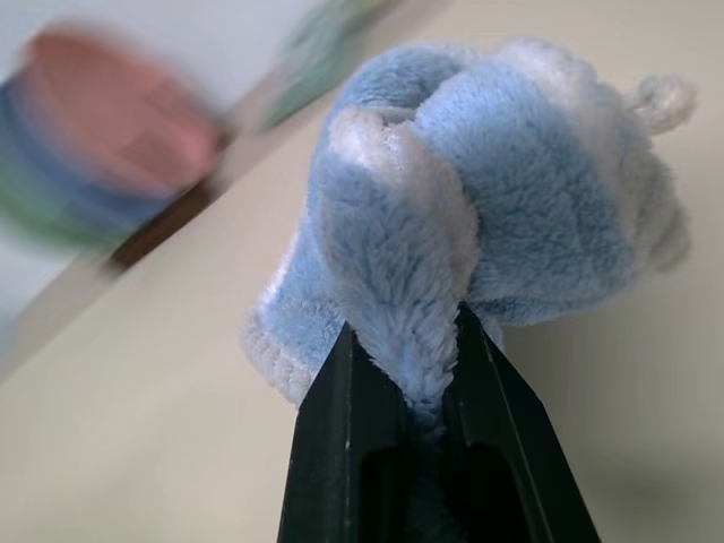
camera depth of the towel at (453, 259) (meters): 0.066
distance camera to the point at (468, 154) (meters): 0.071
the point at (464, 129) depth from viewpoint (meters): 0.071
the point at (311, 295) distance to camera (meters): 0.100
